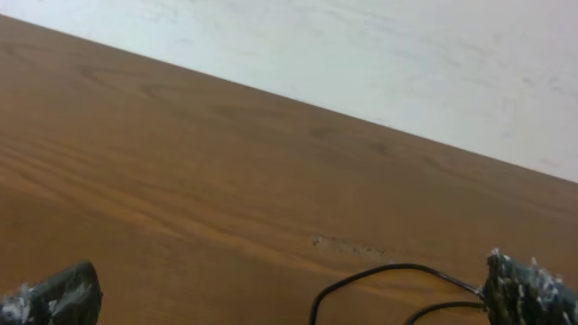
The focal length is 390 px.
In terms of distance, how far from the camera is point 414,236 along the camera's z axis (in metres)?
0.405

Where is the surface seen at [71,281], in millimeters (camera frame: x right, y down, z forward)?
(-46, 25, 82)

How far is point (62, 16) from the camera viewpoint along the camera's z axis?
592mm

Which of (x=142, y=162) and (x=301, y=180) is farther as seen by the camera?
(x=301, y=180)

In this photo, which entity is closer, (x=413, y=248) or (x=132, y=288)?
(x=132, y=288)

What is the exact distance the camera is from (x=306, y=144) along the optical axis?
51.1 centimetres

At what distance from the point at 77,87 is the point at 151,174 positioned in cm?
19.6

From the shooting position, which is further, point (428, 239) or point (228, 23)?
point (228, 23)

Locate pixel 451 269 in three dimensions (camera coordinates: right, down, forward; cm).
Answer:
(15.8, 10.4, 37.6)

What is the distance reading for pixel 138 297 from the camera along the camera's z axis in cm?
26.7

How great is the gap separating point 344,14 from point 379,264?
1.182 ft

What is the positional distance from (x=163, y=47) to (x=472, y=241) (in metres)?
0.509

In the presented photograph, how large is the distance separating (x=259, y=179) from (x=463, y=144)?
376 mm

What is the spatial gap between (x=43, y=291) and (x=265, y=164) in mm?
373

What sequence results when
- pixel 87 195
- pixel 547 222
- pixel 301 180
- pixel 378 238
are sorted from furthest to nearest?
pixel 547 222
pixel 301 180
pixel 378 238
pixel 87 195

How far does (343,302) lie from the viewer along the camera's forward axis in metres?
0.308

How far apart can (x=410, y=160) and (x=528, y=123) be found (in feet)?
0.690

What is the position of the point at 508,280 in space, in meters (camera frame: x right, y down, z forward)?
(0.049, 0.027, 0.087)

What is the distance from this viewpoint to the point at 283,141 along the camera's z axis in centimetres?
50.2

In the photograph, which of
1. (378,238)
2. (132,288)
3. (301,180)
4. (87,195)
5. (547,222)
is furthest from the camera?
(547,222)

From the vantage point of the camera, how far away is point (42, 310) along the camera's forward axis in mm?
71

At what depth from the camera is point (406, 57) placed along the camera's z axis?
1.862 feet

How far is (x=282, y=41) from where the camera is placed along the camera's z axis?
1.887 feet
